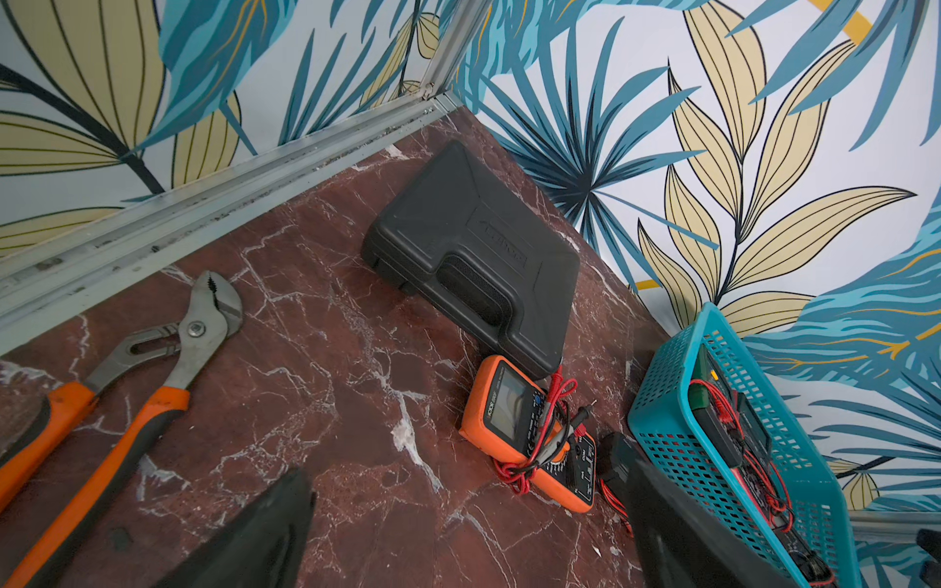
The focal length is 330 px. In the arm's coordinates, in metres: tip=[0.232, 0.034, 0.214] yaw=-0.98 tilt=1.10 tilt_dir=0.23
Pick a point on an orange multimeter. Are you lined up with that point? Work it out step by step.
Orange multimeter: at (501, 423)
Where the gripper would land if lowered vertically: (310, 487)
Gap right in the image ≈ 0.143 m
Gap up in the image ≈ 0.048 m
Image right, in the arm's axes = (cos(yaw), sin(yaw)) = (cos(-0.98), sin(-0.98)) = (0.557, -0.830)
Image up, in the arm's axes = (-sin(yaw), cos(yaw)) = (0.830, 0.557)
Move = gap right × image right + gap up × image up = 0.143 × (0.557, -0.830) + 0.048 × (0.830, 0.557) = (0.119, -0.092) m
Goal = tip + move = (0.232, 0.034) + (0.119, -0.092) = (0.351, -0.058) m
Length of the move = √(0.119² + (-0.092)²) = 0.150 m
Lined up (within 0.02 m)? 0.150 ≥ 0.02, so no
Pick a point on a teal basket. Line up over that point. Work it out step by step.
Teal basket: at (664, 427)
Where the gripper would land if lowered vertically: (310, 487)
Gap right in the image ≈ 0.380 m
Gap up in the image ≈ 0.062 m
Image right, in the arm's axes = (cos(yaw), sin(yaw)) = (cos(-0.98), sin(-0.98)) = (0.557, -0.830)
Image up, in the arm's axes = (-sin(yaw), cos(yaw)) = (0.830, 0.557)
Move = gap right × image right + gap up × image up = 0.380 × (0.557, -0.830) + 0.062 × (0.830, 0.557) = (0.263, -0.281) m
Goal = tip + move = (0.232, 0.034) + (0.263, -0.281) = (0.495, -0.247) m
Length of the move = √(0.263² + (-0.281)²) = 0.385 m
Lined up already (within 0.02 m)? 0.385 ≥ 0.02, so no
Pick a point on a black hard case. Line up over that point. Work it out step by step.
Black hard case: at (456, 241)
Where the gripper would land if lowered vertically: (310, 487)
Gap right in the image ≈ 0.079 m
Gap up in the image ≈ 0.204 m
Image right, in the arm's axes = (cos(yaw), sin(yaw)) = (cos(-0.98), sin(-0.98)) = (0.557, -0.830)
Image up, in the arm's axes = (-sin(yaw), cos(yaw)) = (0.830, 0.557)
Move = gap right × image right + gap up × image up = 0.079 × (0.557, -0.830) + 0.204 × (0.830, 0.557) = (0.213, 0.048) m
Goal = tip + move = (0.232, 0.034) + (0.213, 0.048) = (0.445, 0.082) m
Length of the move = √(0.213² + 0.048²) = 0.218 m
Lined up already (within 0.02 m)? 0.218 ≥ 0.02, so no
